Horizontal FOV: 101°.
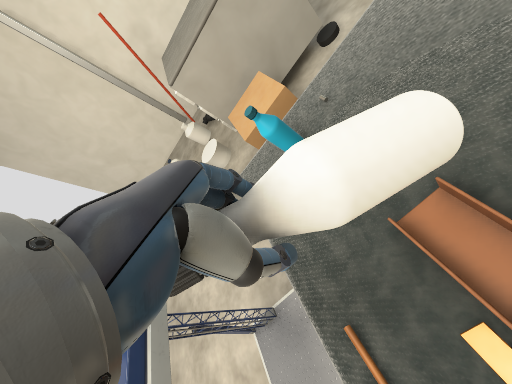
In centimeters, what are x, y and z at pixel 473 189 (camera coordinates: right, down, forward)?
(40.3, -0.5, 39.1)

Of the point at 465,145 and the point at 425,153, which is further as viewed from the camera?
the point at 465,145

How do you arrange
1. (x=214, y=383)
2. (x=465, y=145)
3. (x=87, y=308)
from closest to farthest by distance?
(x=87, y=308), (x=465, y=145), (x=214, y=383)

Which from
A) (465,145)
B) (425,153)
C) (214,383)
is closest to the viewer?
(425,153)

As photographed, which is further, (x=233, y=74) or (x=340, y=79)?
(x=233, y=74)

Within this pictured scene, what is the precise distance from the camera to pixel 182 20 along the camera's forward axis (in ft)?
7.75

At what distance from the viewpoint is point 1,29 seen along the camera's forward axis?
2779 mm

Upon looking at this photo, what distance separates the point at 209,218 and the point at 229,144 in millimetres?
2866

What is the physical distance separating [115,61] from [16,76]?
135.0 centimetres

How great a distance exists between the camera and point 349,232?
1.739 ft

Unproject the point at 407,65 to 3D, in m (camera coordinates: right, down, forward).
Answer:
(0.398, -0.333, 0.555)

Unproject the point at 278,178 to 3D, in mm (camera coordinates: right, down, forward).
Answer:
(14, -8, 128)

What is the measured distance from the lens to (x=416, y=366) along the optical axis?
37.4cm

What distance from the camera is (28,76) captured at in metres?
3.14

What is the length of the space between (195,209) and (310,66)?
2.48 meters

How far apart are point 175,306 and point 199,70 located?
102.50 inches

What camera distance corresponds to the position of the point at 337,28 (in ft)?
6.43

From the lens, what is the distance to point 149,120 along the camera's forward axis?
409.7cm

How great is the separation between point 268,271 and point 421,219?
18.18 inches

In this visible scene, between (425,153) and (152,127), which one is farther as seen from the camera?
(152,127)

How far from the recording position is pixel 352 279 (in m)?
0.49

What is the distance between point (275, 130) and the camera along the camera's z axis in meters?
0.63

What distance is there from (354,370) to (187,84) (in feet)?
6.88
